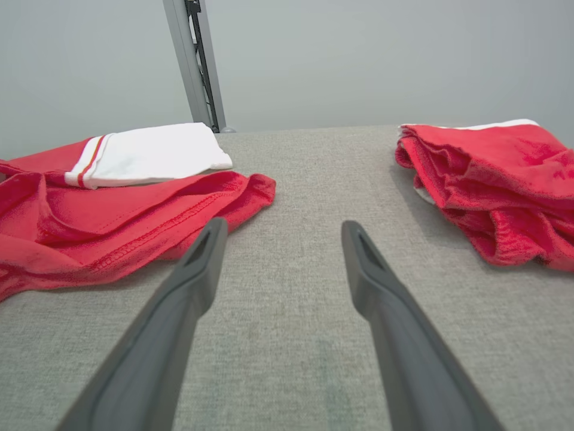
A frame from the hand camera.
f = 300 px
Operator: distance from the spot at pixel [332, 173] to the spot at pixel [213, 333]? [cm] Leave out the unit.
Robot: 16.6
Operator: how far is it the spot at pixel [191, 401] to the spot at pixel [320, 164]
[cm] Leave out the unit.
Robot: 21.1
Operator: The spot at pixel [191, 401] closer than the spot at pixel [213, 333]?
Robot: yes
